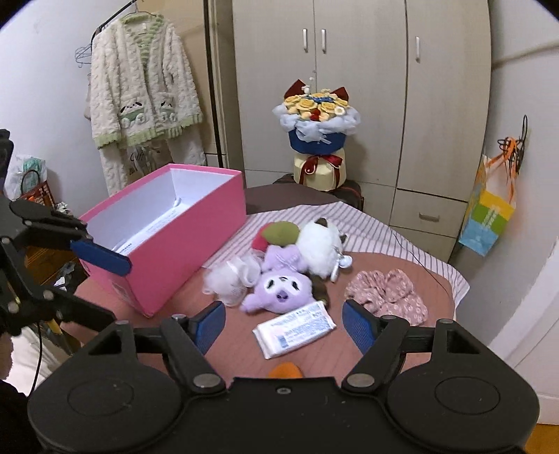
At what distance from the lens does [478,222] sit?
22.17 inches

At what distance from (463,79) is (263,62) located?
2.618 ft

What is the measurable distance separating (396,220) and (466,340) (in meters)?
1.14

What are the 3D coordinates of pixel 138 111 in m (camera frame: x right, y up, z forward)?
(-0.623, 0.588, 0.892)

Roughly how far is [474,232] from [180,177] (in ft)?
2.56

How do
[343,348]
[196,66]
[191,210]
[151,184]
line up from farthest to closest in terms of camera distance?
1. [196,66]
2. [151,184]
3. [191,210]
4. [343,348]

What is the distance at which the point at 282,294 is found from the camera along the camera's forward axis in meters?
0.33

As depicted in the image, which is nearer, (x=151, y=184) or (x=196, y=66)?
(x=151, y=184)

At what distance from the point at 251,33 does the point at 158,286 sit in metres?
1.05

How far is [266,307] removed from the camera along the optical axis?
336 mm

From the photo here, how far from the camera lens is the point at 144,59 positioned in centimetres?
81.4

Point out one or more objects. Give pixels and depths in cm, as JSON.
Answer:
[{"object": "fleecy robe", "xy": [140, 87], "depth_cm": 85.2}, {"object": "tall wardrobe", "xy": [360, 87], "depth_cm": 82.6}]

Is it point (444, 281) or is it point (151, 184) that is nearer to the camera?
point (444, 281)

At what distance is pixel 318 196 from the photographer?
64.8 centimetres

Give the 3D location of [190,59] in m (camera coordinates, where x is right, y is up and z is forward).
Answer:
(-0.469, 0.960, 1.020)

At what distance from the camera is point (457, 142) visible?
2.604 ft

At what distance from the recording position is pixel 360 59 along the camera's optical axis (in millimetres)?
756

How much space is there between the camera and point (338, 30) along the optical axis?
70.8 cm
